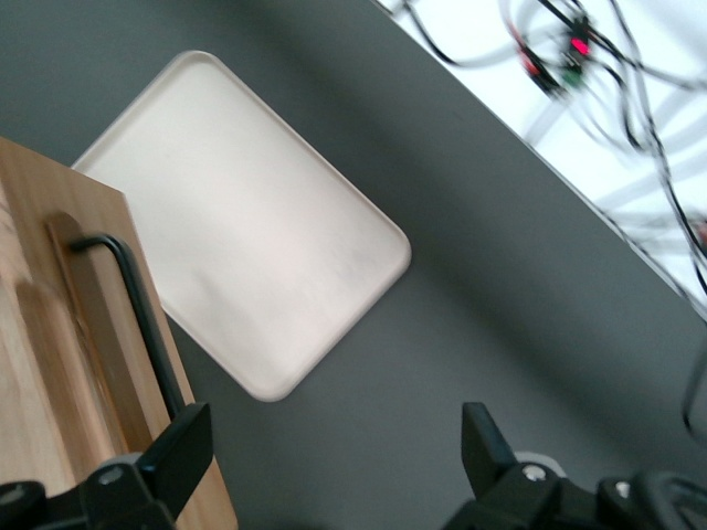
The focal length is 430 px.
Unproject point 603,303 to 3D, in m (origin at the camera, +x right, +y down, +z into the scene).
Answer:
(0.306, 0.047, 0.527)

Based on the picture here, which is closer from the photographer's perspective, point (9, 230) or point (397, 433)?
point (9, 230)

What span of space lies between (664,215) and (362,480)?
50.1 cm

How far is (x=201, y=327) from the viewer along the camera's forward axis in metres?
0.525

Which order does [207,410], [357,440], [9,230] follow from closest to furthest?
1. [207,410]
2. [9,230]
3. [357,440]

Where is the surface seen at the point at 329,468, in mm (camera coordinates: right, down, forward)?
(-35, 249, 519)

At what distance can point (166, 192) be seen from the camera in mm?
529

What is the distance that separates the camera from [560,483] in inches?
3.65

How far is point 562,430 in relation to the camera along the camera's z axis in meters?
0.521

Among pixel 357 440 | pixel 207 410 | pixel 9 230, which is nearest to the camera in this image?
pixel 207 410

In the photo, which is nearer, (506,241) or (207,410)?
(207,410)

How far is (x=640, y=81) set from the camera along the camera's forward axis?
0.536m

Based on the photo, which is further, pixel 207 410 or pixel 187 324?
pixel 187 324

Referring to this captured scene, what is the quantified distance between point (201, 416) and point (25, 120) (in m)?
0.590

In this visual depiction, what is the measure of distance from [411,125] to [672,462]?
528 millimetres

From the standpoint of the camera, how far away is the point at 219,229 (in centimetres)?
52.7

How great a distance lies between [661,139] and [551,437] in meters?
0.400

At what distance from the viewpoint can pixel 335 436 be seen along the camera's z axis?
0.521 m

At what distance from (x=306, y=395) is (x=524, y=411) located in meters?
0.269

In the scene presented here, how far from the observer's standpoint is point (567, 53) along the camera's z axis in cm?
53.6

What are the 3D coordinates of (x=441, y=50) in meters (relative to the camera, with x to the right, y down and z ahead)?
(0.105, -0.273, 0.535)

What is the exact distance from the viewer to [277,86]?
0.533m

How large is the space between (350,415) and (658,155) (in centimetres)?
50.7
